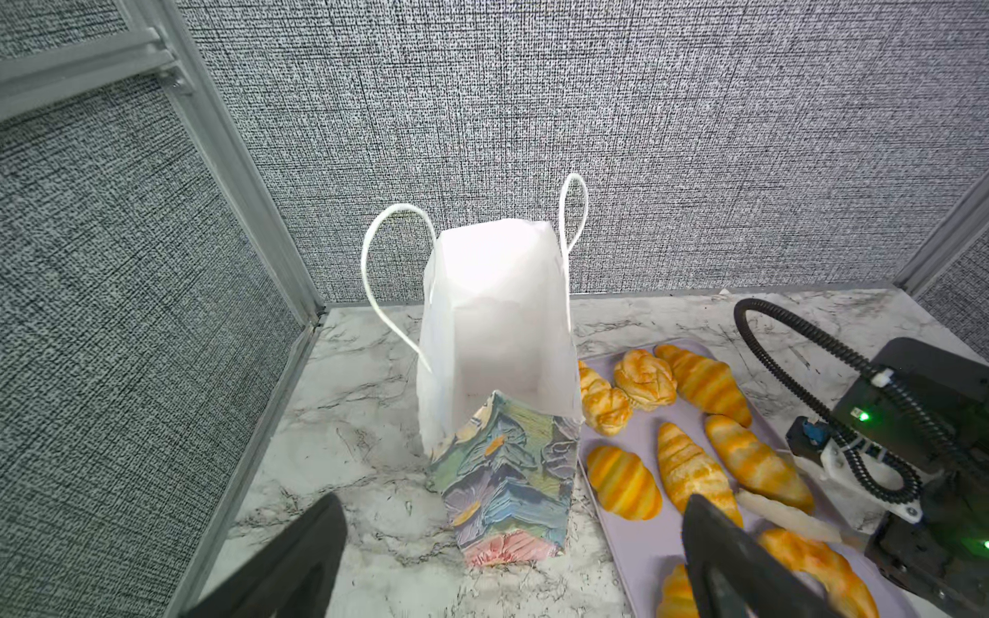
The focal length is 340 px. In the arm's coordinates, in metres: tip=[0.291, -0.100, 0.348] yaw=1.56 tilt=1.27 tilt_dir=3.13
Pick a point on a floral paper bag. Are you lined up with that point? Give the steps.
Floral paper bag: pixel (502, 470)
Where the gripper would land if lowered straight down: below the image
Offset right in the image ≈ -0.002 m
Offset up in the image ≈ 0.074 m
Image right, in the arm's axes = (cos(yaw), sin(yaw)) = (cos(1.56), sin(1.56)) = (0.011, 1.000)
Image up, in the arm's axes = (-sin(yaw), cos(yaw)) = (-1.000, 0.011)
Move = offset right × image right + offset up × image up = -0.002 × (0.011, 1.000) + 0.074 × (-1.000, 0.011) = (-0.074, -0.001) m
New position = tip + move = (0.291, -0.100) + (-0.074, -0.001) = (0.217, -0.101) m
Distance to move = √((-0.074)² + (-0.001)²) = 0.074 m
Lined up (within 0.02 m)? 0.074 ≥ 0.02, so no
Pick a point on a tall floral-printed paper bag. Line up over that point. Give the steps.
Tall floral-printed paper bag: pixel (489, 273)
Where the gripper would land if lowered straight down: below the image
Offset right in the image ≈ -0.017 m
Offset up in the image ≈ 0.275 m
Image right, in the arm's axes = (cos(yaw), sin(yaw)) = (cos(1.56), sin(1.56)) = (0.011, 1.000)
Image up, in the arm's axes = (-sin(yaw), cos(yaw)) = (-1.000, 0.011)
Move = offset right × image right + offset up × image up = -0.017 × (0.011, 1.000) + 0.275 × (-1.000, 0.011) = (-0.275, -0.014) m
New position = tip + move = (0.291, -0.100) + (-0.275, -0.014) = (0.016, -0.114) m
Distance to move = √((-0.275)² + (-0.014)²) = 0.275 m
Lined up already (within 0.02 m)? 0.275 ≥ 0.02, so no
